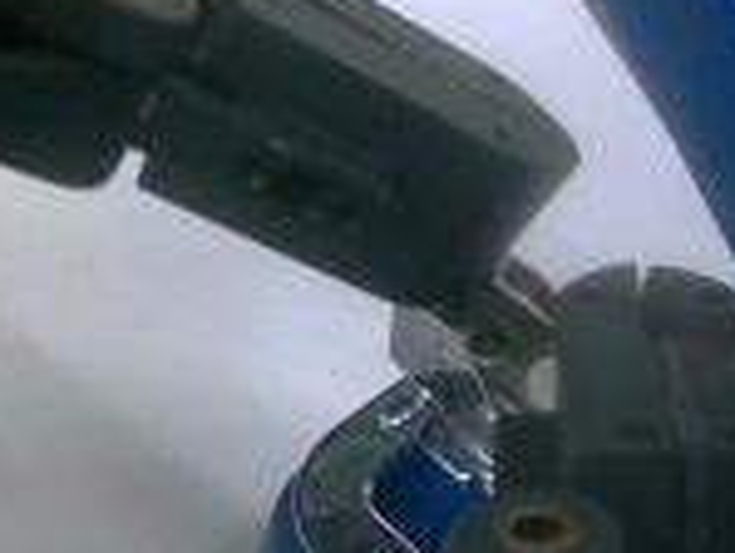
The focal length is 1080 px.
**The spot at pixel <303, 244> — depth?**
113 millimetres or so.

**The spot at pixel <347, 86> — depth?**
103 millimetres or so.

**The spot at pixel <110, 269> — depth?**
191 millimetres or so.

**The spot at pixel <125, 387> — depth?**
172 millimetres or so.

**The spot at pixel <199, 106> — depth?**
101 millimetres or so.

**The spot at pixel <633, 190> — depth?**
203 millimetres or so.

